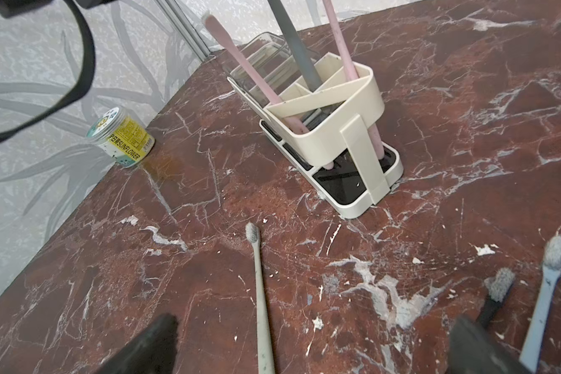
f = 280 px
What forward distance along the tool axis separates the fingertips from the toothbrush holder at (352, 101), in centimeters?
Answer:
Around 14.6 centimeters to go.
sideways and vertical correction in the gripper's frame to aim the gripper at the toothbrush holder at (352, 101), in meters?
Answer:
Move the gripper 0.030 meters to the right and 0.032 meters up.
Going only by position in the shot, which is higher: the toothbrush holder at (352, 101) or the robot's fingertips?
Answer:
In the shot, the toothbrush holder at (352, 101) appears higher than the robot's fingertips.
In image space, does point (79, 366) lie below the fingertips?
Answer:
Yes.
